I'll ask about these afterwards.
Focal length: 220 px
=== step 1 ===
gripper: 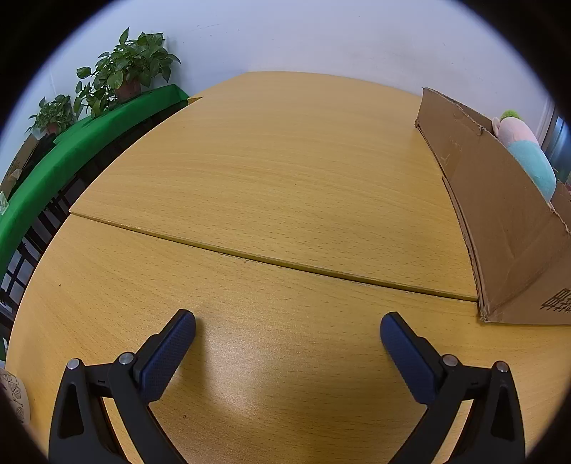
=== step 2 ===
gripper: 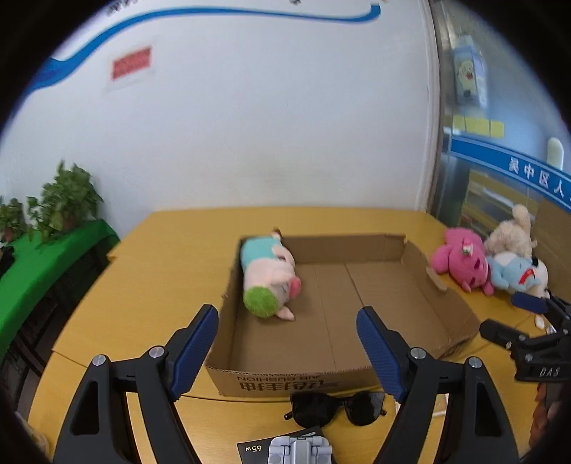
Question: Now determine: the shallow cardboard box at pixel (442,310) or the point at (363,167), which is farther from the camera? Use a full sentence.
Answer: Of the shallow cardboard box at pixel (442,310) and the point at (363,167), the one with the larger depth is the point at (363,167).

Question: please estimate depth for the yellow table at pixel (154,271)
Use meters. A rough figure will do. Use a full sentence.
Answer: The picture puts the yellow table at pixel (154,271) at a depth of 0.51 m.

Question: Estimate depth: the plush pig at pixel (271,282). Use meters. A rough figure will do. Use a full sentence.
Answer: The range from the camera to the plush pig at pixel (271,282) is 0.35 m.

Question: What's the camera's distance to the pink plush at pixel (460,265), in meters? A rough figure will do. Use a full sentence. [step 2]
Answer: From the lens, the pink plush at pixel (460,265) is about 0.45 m away.

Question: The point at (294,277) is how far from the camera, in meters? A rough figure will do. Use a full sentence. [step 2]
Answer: The point at (294,277) lies at roughly 0.38 m from the camera.

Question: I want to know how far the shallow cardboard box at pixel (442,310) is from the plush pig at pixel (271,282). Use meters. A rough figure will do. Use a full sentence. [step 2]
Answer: In the real scene, the shallow cardboard box at pixel (442,310) and the plush pig at pixel (271,282) are separated by 0.37 m, point to point.

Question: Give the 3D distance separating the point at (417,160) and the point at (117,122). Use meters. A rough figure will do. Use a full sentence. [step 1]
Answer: A string stretched from the point at (417,160) to the point at (117,122) would measure 0.87 m.

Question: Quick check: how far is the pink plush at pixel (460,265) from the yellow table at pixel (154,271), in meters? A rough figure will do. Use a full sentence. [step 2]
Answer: Between the pink plush at pixel (460,265) and the yellow table at pixel (154,271), the distance is 0.82 m.

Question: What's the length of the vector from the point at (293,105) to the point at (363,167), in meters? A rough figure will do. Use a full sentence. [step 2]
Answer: The point at (293,105) and the point at (363,167) sit about 0.40 m from each other.

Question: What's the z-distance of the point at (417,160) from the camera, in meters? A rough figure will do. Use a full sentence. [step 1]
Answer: The picture puts the point at (417,160) at a depth of 0.22 m.

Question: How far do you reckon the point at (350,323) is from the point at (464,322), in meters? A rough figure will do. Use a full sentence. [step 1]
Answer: The direct distance between the point at (350,323) and the point at (464,322) works out to 0.08 m.

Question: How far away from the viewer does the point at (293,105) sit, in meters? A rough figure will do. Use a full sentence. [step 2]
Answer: The camera is separated from the point at (293,105) by 0.74 m.

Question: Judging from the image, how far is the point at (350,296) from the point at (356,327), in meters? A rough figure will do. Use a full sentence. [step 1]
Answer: Going straight from the point at (350,296) to the point at (356,327) covers 0.02 m.

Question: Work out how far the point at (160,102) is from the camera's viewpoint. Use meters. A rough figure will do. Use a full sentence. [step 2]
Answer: The point at (160,102) has a depth from the camera of 0.66 m.

